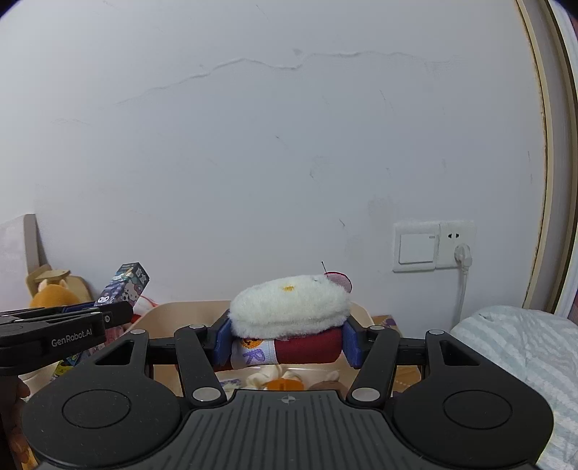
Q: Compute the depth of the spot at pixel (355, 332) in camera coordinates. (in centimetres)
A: 10.6
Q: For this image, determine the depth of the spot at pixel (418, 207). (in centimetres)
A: 40.6
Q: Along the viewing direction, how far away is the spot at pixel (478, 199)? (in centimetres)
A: 39.2
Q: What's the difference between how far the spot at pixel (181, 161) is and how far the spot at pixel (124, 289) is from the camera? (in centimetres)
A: 19.4
